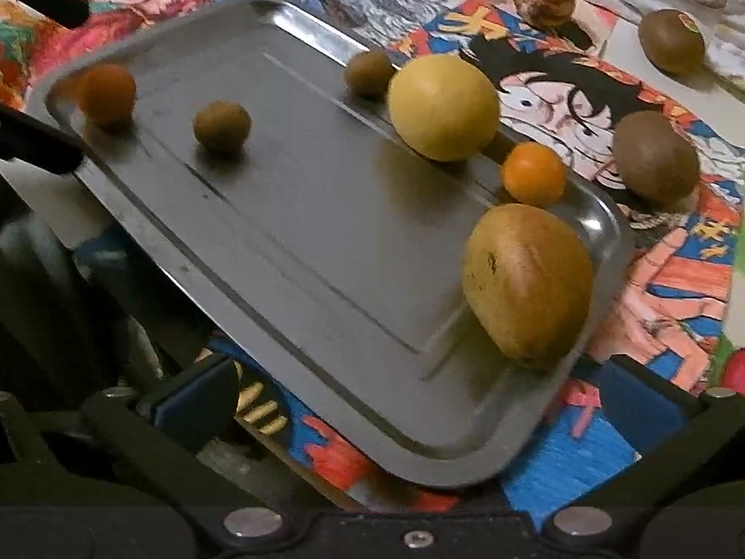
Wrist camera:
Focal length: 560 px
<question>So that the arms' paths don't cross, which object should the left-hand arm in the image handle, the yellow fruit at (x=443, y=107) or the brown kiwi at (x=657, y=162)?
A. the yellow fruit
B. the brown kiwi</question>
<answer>A.</answer>
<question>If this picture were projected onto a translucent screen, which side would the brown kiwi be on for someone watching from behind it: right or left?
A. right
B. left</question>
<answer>B.</answer>
